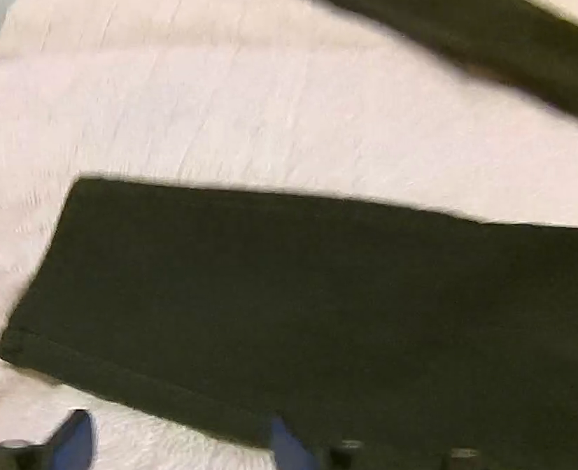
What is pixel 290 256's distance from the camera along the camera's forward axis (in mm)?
303

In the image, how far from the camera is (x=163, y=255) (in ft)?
0.991

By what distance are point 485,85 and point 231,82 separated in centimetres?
21.9

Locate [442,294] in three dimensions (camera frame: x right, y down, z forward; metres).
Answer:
(0.090, 0.032, 0.290)

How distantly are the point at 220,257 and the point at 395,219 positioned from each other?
112 millimetres

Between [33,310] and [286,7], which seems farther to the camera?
[286,7]

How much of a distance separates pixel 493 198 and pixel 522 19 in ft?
0.970

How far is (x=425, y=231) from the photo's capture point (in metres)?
0.315

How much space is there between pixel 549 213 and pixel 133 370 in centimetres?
29.4

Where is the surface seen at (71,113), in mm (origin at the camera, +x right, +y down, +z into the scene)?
(-175, -105, 391)

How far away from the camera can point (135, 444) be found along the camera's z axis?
23.7 cm

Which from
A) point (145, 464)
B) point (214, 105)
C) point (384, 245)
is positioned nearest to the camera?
point (145, 464)

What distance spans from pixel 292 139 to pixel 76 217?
16.0cm

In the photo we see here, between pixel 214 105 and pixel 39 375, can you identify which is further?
pixel 214 105

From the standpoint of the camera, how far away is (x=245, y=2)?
0.495m

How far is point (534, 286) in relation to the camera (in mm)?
294

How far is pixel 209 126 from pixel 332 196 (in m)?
0.112

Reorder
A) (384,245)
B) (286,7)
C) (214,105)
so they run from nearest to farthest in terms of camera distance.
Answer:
(384,245)
(214,105)
(286,7)

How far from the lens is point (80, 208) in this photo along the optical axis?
32.4cm

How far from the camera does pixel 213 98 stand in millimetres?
396

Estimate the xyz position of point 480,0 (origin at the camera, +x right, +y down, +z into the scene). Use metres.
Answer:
(0.227, -0.268, 0.521)

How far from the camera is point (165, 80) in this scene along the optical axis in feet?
1.354

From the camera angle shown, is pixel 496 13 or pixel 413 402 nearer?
pixel 413 402
